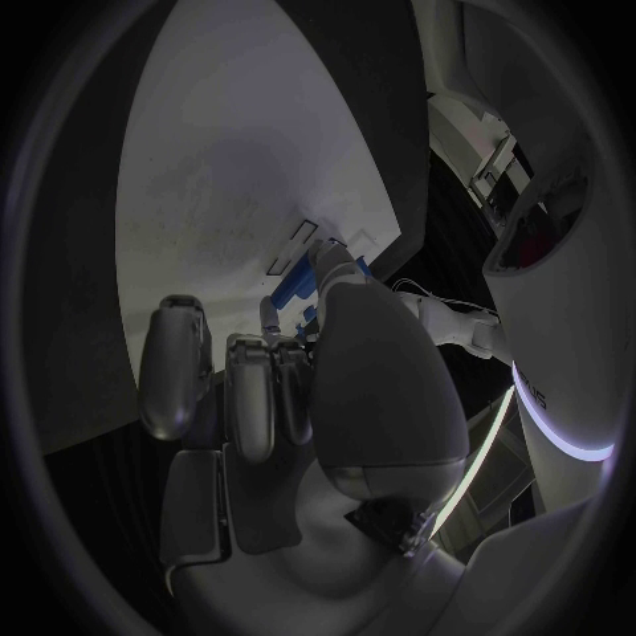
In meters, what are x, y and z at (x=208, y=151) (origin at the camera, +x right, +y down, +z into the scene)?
(-0.053, -0.067, 0.067)

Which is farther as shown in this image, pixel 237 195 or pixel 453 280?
pixel 453 280

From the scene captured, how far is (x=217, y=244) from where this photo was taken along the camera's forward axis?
11.8 centimetres

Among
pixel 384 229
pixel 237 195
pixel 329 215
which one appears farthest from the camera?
pixel 384 229

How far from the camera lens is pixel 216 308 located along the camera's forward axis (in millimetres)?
174

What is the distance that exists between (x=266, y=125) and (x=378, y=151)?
0.103m

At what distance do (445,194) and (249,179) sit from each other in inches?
55.80

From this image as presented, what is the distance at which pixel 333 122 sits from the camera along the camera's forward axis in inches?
3.49

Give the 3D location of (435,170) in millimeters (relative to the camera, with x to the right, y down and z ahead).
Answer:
(883, -849, 943)

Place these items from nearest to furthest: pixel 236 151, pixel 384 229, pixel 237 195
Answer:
pixel 236 151, pixel 237 195, pixel 384 229

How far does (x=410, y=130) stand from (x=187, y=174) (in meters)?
0.181

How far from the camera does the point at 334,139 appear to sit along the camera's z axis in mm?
100

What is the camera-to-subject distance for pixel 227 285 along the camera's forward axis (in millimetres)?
159

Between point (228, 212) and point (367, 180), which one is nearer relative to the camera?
point (228, 212)

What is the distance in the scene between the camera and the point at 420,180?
19.5 cm

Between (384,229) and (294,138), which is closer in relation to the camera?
(294,138)

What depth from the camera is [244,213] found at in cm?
11.2

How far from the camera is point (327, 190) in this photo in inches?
5.40

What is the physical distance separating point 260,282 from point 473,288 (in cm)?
133.8

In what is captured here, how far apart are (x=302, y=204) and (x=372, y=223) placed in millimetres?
128

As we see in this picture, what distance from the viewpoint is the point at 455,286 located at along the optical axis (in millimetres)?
951

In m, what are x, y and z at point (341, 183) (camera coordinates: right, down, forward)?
(0.025, -0.093, 0.138)
